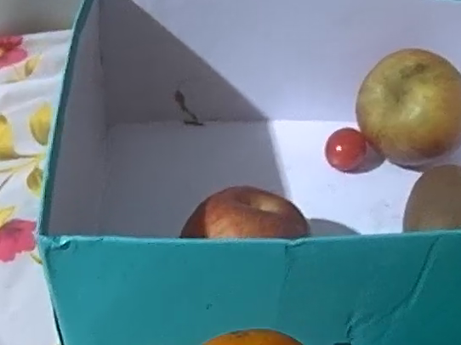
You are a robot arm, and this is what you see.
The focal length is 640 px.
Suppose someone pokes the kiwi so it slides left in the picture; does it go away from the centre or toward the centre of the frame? toward the centre
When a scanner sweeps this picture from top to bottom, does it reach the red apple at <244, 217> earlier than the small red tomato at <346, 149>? no
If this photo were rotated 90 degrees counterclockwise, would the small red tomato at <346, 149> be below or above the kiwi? below
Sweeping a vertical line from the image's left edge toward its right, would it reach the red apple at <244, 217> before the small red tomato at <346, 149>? yes
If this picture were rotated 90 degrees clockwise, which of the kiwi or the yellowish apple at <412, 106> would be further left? the kiwi
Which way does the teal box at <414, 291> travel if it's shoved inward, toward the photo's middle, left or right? left
